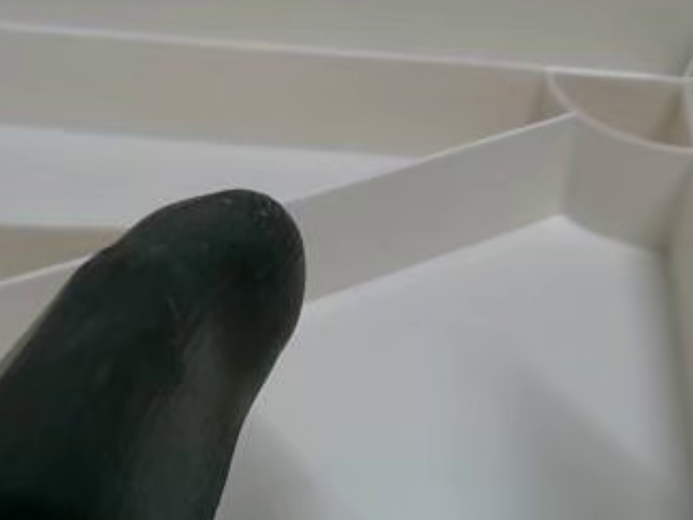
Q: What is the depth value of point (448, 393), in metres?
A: 0.177
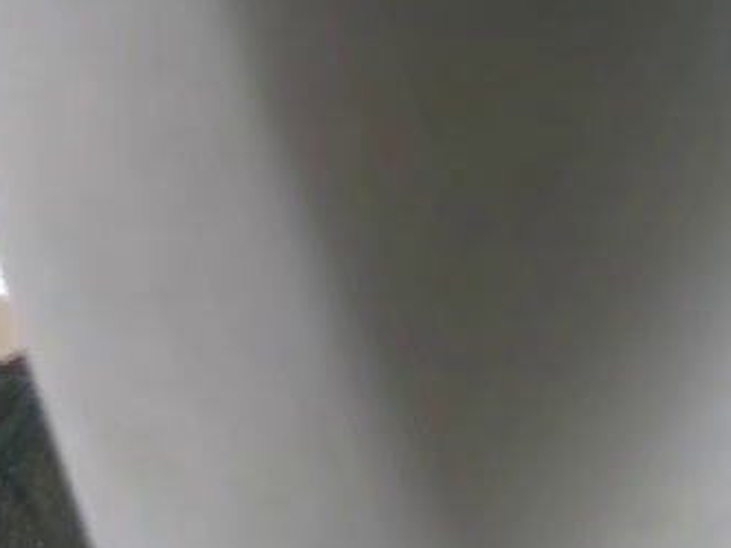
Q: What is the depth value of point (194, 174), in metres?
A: 0.049
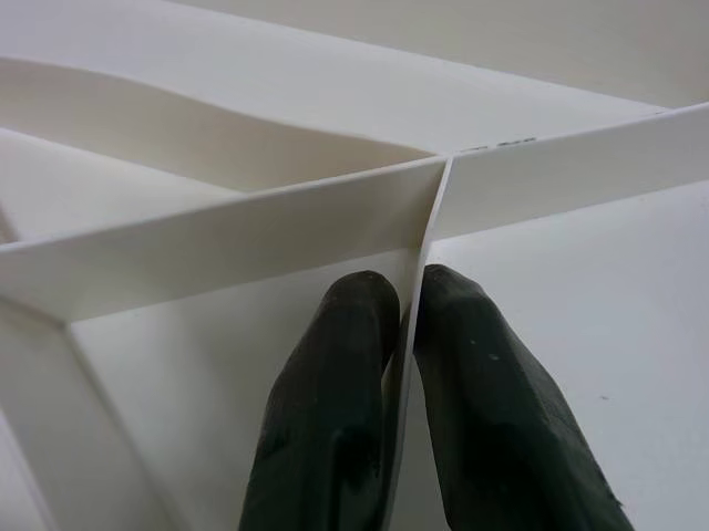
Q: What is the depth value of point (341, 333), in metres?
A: 0.066
